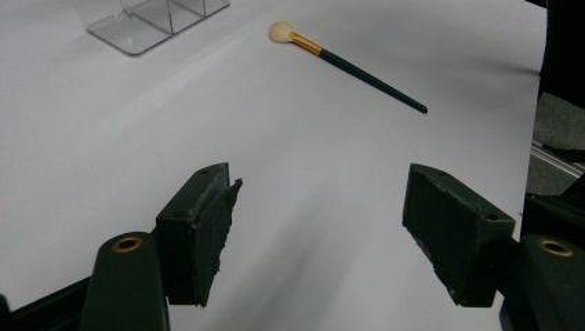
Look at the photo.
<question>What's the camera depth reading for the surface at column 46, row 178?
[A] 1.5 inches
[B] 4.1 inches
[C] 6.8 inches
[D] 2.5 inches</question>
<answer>[C] 6.8 inches</answer>
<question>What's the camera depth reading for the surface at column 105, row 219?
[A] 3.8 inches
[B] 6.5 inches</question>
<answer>[B] 6.5 inches</answer>
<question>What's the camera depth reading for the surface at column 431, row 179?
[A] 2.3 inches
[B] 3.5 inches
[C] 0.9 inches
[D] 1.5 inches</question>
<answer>[B] 3.5 inches</answer>
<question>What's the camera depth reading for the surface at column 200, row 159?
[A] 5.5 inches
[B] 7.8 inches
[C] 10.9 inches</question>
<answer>[B] 7.8 inches</answer>
